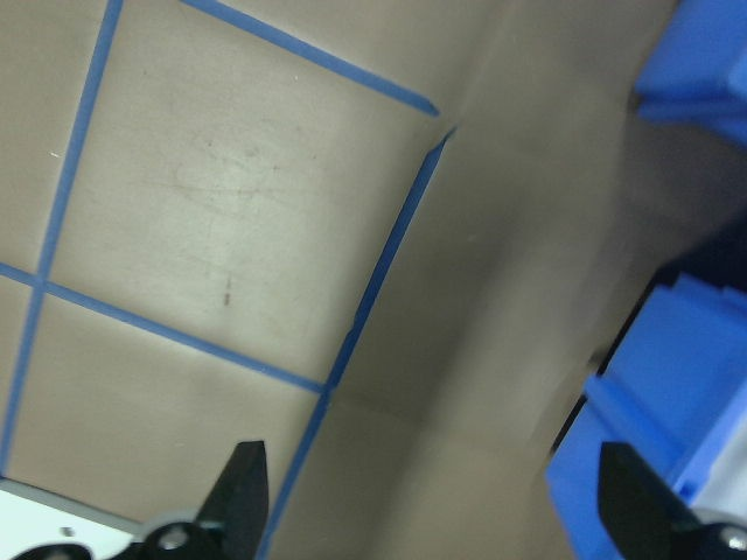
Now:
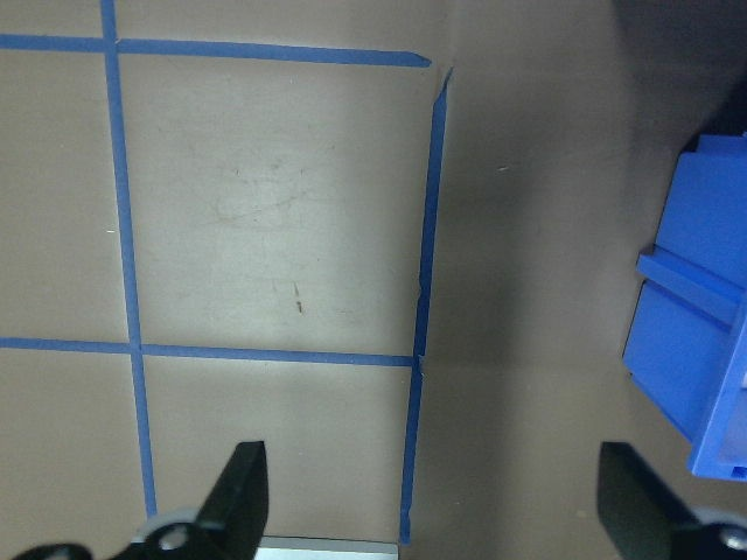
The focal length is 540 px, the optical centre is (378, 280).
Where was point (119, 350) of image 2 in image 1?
[22, 279]
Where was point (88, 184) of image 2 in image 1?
[48, 100]
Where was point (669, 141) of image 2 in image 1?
[631, 268]
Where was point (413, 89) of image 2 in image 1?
[413, 130]
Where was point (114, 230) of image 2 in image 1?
[59, 155]
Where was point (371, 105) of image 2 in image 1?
[367, 130]
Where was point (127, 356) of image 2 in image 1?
[28, 288]
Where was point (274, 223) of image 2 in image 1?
[230, 209]
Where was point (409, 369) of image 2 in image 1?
[316, 396]
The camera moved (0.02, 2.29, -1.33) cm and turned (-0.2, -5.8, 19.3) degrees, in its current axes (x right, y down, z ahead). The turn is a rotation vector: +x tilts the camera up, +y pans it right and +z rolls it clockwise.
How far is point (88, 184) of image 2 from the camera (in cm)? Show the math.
Match in image 1: (48, 100)
Lens distortion: small
With the camera's turn undone = (48, 100) rotated by (0.2, 5.8, -19.3) degrees = (80, 212)
Shift in y = 212 - 184 = 28 px
Pixels from centre = 212 - 280 = -68 px
Depth = (focal length * move down - pixels from centre * move ahead) / shift = (540 * 2.29 - (-68) * (-1.33)) / 28 = (1236.6 - 90.44) / 28 = 1146.16 / 28 = 40.9 cm
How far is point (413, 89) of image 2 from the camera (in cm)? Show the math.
Match in image 1: (413, 130)
Lens distortion: small
With the camera's turn undone = (413, 130) rotated by (0.2, 5.8, -19.3) degrees = (415, 115)
Shift in y = 115 - 89 = 26 px
Pixels from centre = 115 - 280 = -165 px
Depth = (focal length * move down - pixels from centre * move ahead) / shift = (540 * 2.29 - (-165) * (-1.33)) / 26 = (1236.6 - 219.45) / 26 = 1017.15 / 26 = 39.1 cm
